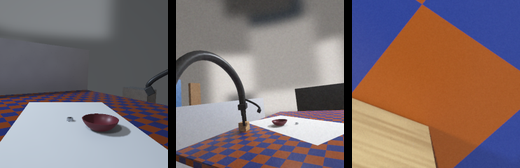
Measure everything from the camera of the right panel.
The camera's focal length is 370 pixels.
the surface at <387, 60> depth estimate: 120 millimeters
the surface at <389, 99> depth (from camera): 128 millimeters
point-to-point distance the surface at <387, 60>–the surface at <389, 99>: 16 millimeters
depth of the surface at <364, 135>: 112 millimeters
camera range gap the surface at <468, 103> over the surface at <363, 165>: 32 millimeters
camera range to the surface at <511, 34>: 121 millimeters
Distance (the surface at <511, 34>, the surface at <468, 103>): 28 millimeters
